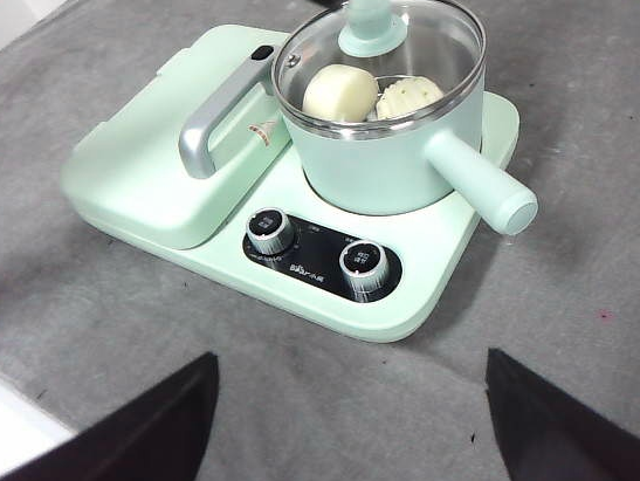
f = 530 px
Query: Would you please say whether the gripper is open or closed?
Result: It is open
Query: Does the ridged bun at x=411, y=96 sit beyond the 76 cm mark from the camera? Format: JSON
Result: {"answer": false}
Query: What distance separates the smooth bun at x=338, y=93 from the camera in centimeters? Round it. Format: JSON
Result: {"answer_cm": 41}
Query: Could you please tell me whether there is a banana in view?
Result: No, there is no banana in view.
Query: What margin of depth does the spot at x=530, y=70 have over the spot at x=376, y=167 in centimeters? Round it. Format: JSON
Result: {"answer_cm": 19}
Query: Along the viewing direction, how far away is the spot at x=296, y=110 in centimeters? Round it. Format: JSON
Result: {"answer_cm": 37}
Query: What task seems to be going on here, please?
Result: Cooking or steaming buns
